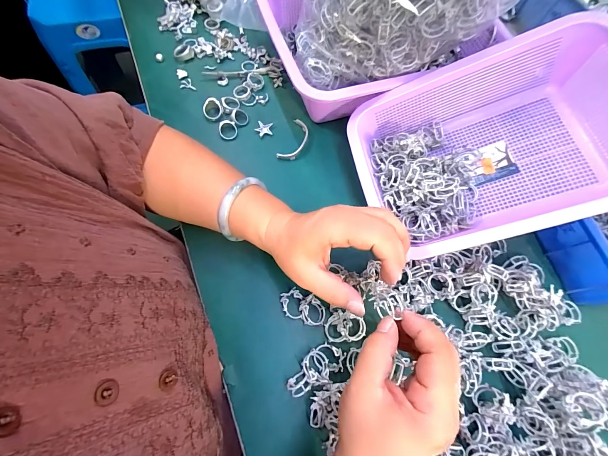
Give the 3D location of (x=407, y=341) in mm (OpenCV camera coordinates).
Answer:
(84, 92, 233)

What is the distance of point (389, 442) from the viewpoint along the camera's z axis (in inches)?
6.93

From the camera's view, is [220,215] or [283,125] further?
[283,125]

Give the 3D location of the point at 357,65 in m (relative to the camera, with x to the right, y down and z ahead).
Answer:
(0.063, -0.190, 0.339)

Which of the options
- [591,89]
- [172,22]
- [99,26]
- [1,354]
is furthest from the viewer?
[99,26]

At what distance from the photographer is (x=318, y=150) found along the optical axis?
1.259 ft

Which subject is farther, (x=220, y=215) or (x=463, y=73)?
(x=463, y=73)

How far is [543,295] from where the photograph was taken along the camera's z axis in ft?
0.965

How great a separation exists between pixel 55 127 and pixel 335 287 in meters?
0.233

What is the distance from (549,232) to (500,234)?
16.0cm

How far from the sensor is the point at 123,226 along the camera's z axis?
0.233 metres

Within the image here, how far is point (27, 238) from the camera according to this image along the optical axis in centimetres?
16.0

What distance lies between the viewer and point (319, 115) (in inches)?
14.31

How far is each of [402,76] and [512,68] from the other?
0.116 m

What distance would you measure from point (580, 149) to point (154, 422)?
47.6cm

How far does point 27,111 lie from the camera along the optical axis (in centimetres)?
18.9

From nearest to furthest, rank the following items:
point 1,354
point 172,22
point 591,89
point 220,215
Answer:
point 1,354
point 220,215
point 591,89
point 172,22

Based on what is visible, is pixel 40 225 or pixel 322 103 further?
pixel 322 103

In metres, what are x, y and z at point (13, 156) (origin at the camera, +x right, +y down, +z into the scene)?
(-0.165, -0.041, 0.164)

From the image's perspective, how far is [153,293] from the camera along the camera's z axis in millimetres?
213

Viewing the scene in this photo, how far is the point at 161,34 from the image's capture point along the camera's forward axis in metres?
0.425

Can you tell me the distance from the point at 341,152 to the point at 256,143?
113mm

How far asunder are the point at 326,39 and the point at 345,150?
128 mm
